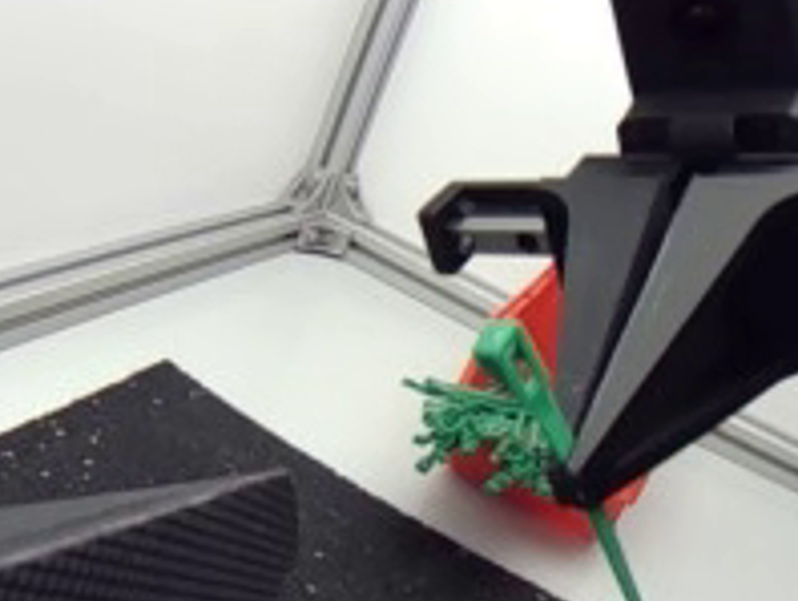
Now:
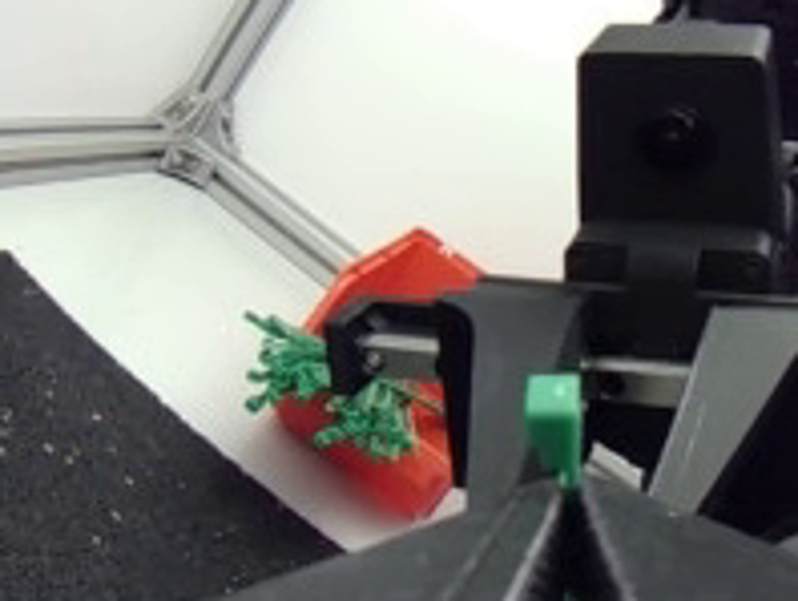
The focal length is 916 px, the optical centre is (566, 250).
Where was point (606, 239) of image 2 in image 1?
moved
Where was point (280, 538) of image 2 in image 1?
[467, 582]
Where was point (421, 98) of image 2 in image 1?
[534, 135]
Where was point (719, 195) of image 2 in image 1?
moved
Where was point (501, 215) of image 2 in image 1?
hidden
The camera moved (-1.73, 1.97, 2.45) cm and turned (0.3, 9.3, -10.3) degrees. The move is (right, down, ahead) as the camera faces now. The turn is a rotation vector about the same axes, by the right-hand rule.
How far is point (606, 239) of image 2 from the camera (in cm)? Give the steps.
In image 1: it moved, so can't triangulate
Depth by eye ≈ 20.9 cm
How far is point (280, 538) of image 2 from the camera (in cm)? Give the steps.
In image 1: (467, 582)
Lens distortion: too large to triangulate
Depth by eye ≈ 48.0 cm
